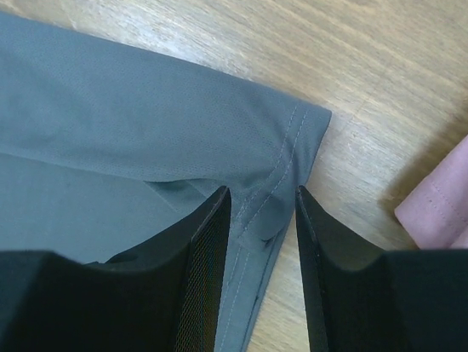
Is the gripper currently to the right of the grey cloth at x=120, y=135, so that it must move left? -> yes
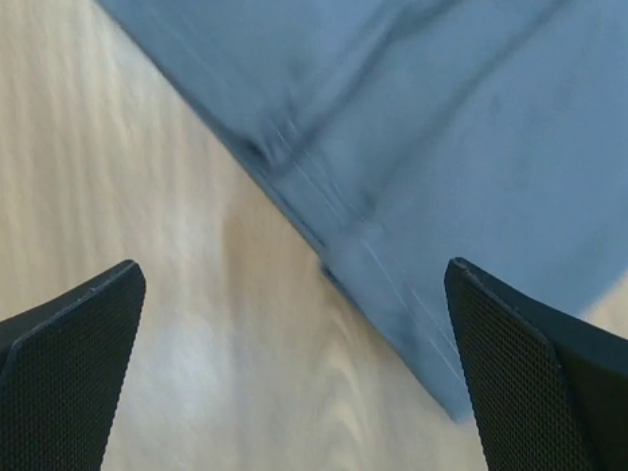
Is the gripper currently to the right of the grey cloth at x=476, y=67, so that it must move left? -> no
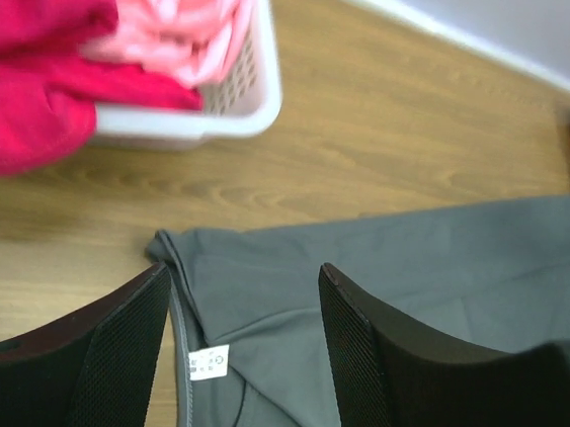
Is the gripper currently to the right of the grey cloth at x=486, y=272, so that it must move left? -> no
